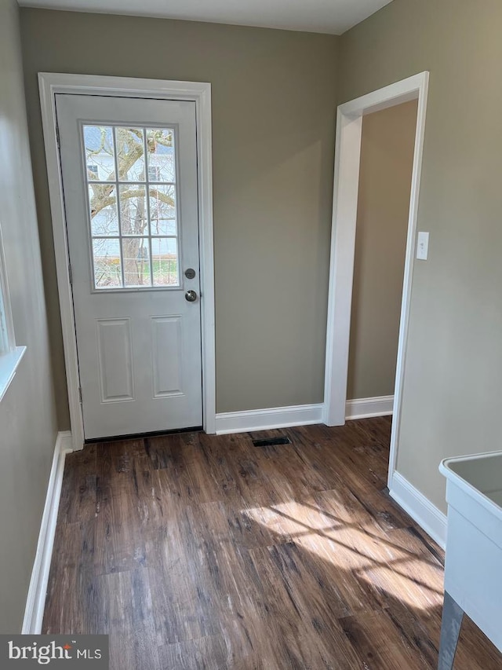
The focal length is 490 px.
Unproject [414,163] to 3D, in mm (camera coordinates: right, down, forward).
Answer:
(742, -776, 2232)

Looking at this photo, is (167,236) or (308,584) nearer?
(308,584)

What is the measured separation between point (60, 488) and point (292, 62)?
271 centimetres

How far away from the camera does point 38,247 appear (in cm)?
262

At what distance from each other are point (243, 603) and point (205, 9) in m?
2.76

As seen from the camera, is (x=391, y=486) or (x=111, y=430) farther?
(x=111, y=430)

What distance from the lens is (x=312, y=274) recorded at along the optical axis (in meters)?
3.20

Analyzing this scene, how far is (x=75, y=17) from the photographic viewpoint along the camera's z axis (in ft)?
8.26

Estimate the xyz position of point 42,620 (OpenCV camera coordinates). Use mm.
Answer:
(-750, 1028, 1772)

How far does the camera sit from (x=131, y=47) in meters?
2.62

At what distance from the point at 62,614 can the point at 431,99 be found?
8.30 feet

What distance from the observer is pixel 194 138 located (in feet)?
9.31

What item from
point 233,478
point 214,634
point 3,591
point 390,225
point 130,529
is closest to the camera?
point 3,591

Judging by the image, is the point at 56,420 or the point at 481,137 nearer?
the point at 481,137

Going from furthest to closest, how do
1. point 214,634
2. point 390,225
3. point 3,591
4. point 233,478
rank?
point 390,225
point 233,478
point 214,634
point 3,591

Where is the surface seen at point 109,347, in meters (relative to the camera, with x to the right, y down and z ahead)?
(-0.86, 0.08, 3.00)

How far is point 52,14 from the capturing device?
2.49m

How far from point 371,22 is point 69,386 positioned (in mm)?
2605

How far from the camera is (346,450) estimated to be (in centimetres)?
305

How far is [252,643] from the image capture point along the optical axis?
171 centimetres

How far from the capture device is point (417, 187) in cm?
223

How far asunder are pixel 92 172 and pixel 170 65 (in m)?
0.72

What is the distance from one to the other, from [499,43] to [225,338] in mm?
2025
